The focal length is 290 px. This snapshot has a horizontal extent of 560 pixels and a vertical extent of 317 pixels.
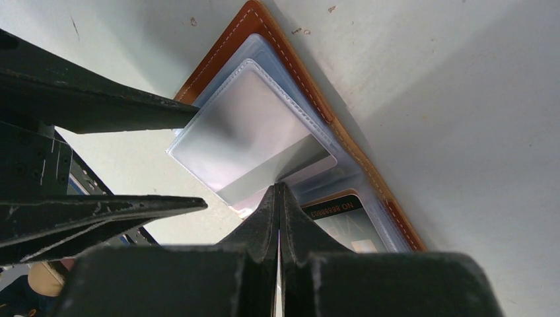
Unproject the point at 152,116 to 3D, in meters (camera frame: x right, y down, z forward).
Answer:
(-0.061, -0.020, 0.134)

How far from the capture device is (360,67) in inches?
4.13

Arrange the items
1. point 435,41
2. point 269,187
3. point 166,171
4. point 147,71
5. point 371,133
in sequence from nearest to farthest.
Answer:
point 435,41 < point 371,133 < point 269,187 < point 147,71 < point 166,171

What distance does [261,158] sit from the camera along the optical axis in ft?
0.460

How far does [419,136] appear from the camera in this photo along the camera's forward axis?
10.6 cm

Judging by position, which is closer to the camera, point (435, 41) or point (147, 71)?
point (435, 41)

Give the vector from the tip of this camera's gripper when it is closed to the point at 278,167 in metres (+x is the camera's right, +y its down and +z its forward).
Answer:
(0.000, -0.013, -0.010)

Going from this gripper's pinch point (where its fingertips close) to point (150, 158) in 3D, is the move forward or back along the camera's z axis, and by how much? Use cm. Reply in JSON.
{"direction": "forward", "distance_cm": 7.5}

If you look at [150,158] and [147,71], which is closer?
[147,71]

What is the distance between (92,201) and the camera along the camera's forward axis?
0.108m

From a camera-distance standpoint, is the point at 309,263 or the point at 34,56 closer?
the point at 309,263

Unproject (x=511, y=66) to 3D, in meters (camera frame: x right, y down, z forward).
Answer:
(0.067, -0.027, 0.082)

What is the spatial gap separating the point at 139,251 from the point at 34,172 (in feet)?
0.471

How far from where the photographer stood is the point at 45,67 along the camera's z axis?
10.8 centimetres

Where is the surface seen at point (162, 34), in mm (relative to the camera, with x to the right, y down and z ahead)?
(-64, -67, 151)

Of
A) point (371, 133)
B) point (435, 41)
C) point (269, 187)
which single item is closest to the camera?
point (435, 41)

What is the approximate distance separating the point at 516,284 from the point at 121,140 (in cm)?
26.8

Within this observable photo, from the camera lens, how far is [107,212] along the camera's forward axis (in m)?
0.110

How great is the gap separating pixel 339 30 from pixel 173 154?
114 mm

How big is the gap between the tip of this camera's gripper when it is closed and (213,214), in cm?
8.7

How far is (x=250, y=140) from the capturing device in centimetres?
13.6

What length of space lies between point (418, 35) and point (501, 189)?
0.061 m

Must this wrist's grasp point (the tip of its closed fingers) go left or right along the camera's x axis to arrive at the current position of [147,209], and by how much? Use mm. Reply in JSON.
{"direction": "left", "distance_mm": 55}

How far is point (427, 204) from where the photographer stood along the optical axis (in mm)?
117

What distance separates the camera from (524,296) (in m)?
0.114

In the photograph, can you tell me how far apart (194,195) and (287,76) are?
0.448 feet

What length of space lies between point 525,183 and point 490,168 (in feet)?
0.036
